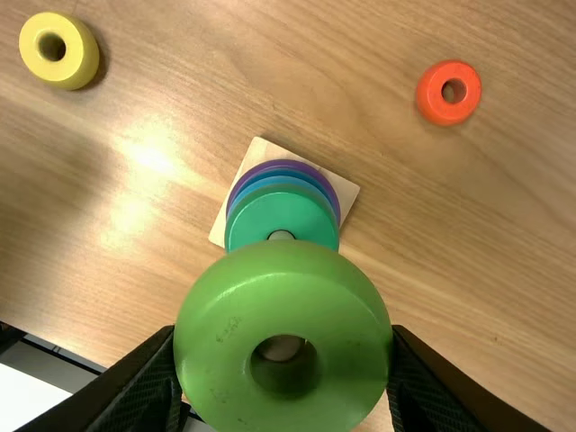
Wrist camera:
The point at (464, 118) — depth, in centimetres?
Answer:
Roughly 24.0 centimetres.
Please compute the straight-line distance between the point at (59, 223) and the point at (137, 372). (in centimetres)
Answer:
Roughly 25.1 centimetres.
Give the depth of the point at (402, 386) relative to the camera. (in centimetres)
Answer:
Roughly 8.0 centimetres.
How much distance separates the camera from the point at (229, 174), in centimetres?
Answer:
Roughly 26.5 centimetres.
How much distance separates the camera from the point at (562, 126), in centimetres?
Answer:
Roughly 26.1 centimetres.
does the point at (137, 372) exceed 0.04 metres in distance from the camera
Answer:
Yes.
